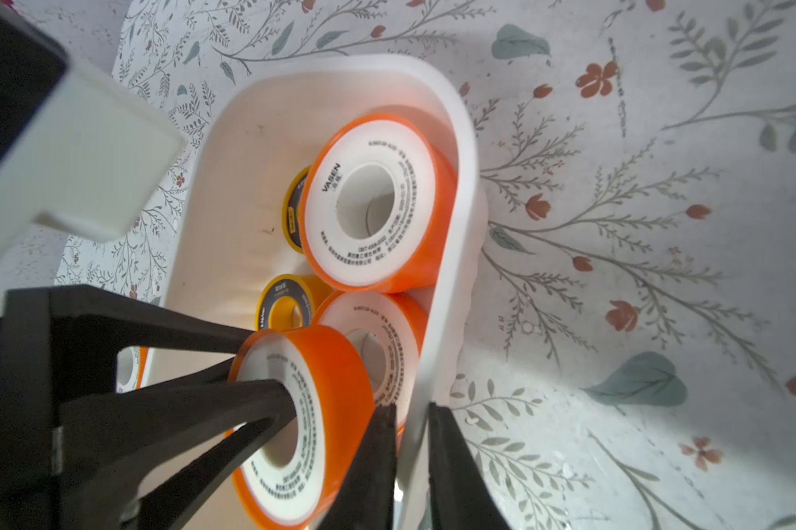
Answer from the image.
Is the robot's tool lined up with the orange sealing-tape roll at 368,259, allowing 20 mm of error? Format: JSON

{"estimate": false}

Quick check: fingertips to the orange sealing-tape roll at 368,259, along the approach axis, how far? [millimetres] Format: JSON

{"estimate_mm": 48}

How much approach distance remains between the fingertips and the white plastic tub at 289,107? [millimetres] Format: JSON

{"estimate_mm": 109}

Looking at the image, how far left or right of the fingertips is the white plastic tub at 289,107? [millimetres] Format: JSON Positive means right.

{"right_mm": -64}

